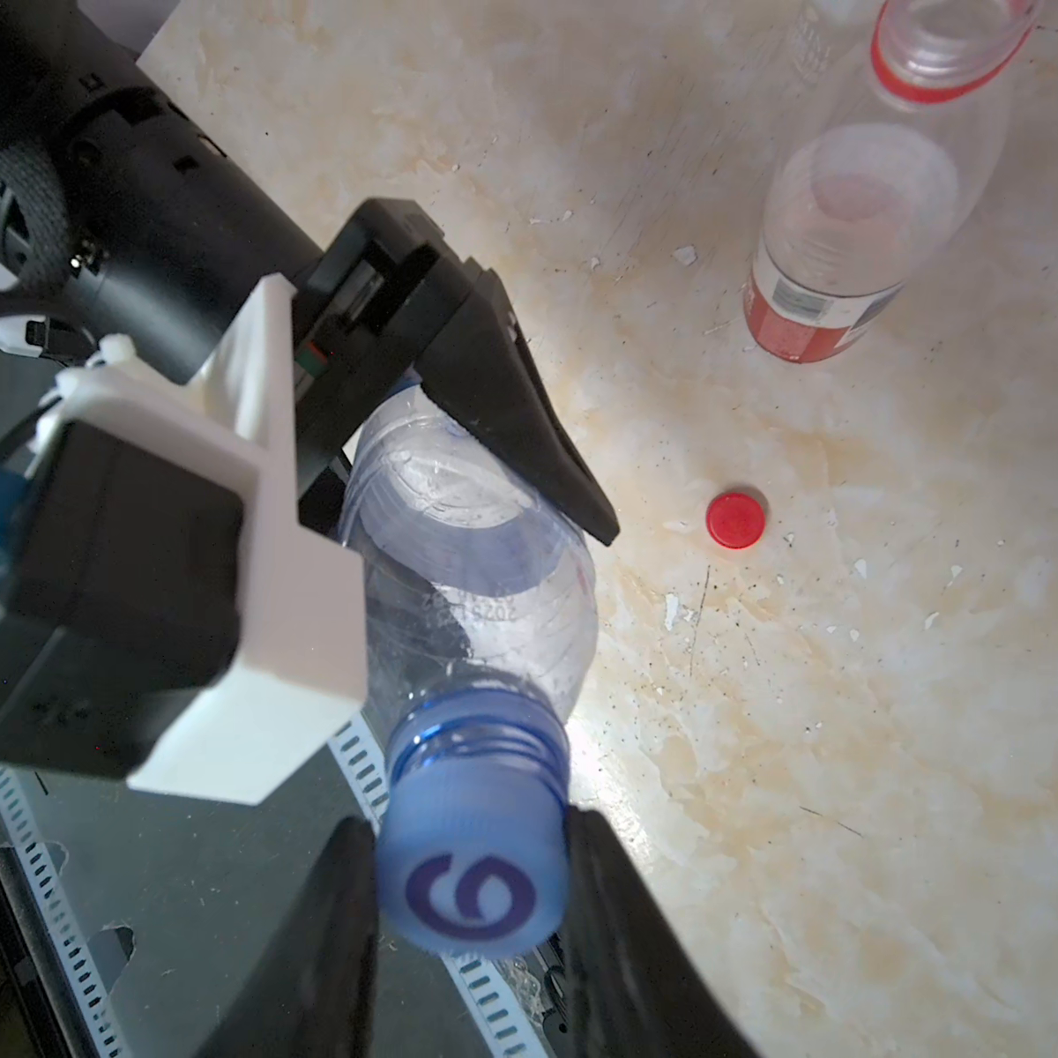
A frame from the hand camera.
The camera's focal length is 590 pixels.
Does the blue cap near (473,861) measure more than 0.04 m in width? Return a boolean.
False
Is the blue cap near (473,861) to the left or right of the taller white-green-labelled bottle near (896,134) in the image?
Left
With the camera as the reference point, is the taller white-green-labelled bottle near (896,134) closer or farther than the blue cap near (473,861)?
Farther
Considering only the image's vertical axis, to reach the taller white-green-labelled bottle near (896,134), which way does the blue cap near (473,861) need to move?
Up
